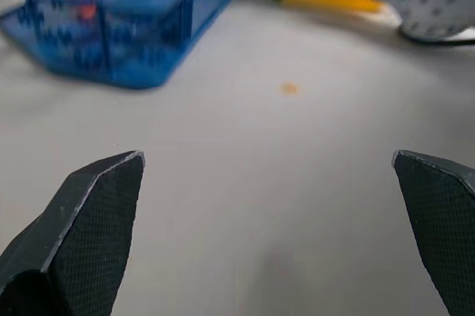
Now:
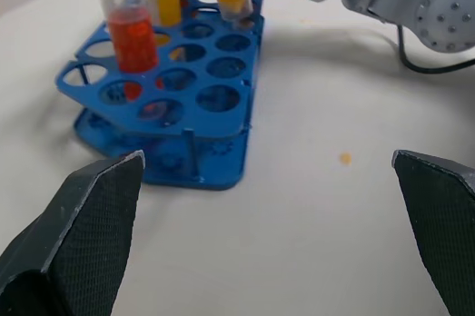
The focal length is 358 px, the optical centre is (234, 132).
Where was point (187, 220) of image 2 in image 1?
[84, 108]
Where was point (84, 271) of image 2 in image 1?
on the gripper
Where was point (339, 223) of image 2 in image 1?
[260, 138]
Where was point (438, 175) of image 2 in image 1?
on the gripper
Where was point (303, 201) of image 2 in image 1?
[226, 113]
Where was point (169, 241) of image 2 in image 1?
[53, 123]
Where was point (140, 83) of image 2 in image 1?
out of view
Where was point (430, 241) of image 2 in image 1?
on the gripper
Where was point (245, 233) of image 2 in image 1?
[145, 129]
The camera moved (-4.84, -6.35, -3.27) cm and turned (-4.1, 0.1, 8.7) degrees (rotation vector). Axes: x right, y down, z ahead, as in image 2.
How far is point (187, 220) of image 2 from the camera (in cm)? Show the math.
Match in image 1: (84, 108)
Lens distortion: small
Corrected for the turn = (84, 108) rotated by (4.1, -0.1, -8.7) degrees = (79, 105)
Shift in y = 105 − 220 = -115 px
Pixels from centre = 105 − 132 = -27 px
Depth = (focal length × move down − pixels from centre × move ahead) ÷ shift = (358 × (-6.35) − (-27) × (-3.27)) ÷ (-115) = (-2273.3 − 88.29) ÷ (-115) = -2361.59 ÷ (-115) = 20.5 cm
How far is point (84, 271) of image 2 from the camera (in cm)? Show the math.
Match in image 1: it moves with the camera, so can't triangulate
Depth by eye ≈ 6.6 cm
